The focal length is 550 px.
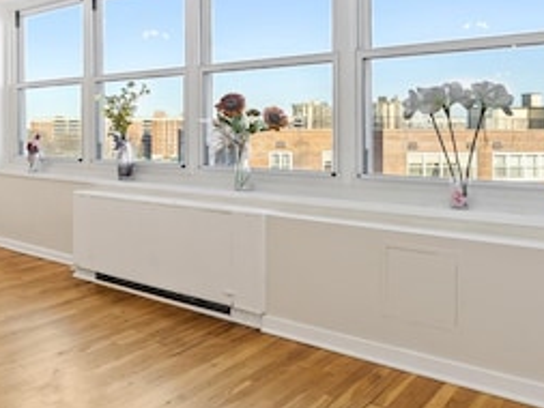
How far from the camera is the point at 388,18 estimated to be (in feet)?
11.3

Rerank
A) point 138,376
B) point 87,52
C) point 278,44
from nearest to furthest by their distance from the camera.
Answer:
1. point 138,376
2. point 278,44
3. point 87,52

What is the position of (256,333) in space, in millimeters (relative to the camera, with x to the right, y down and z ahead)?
(-132, 759, 3541)

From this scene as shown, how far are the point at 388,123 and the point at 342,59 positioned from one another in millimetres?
482

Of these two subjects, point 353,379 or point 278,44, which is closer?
point 353,379

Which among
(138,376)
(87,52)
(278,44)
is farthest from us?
(87,52)

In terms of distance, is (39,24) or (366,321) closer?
(366,321)

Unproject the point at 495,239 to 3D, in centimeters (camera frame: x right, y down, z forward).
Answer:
(101, 14, 296)

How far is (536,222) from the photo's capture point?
297 cm

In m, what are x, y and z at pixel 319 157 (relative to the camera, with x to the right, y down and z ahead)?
(0.27, -0.32, 3.76)

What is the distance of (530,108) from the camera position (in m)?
3.15

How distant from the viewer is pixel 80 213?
4326 millimetres

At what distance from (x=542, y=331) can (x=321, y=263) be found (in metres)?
1.06

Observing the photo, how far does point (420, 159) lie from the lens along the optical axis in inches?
136

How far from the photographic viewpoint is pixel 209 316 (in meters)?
3.77

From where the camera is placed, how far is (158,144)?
15.0ft

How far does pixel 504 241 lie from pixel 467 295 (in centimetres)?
32

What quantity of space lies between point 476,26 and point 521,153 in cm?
72

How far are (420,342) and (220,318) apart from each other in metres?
1.21

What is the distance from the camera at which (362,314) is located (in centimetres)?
330

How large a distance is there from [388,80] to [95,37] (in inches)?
109

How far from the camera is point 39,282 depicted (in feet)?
14.0

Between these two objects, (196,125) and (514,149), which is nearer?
(514,149)
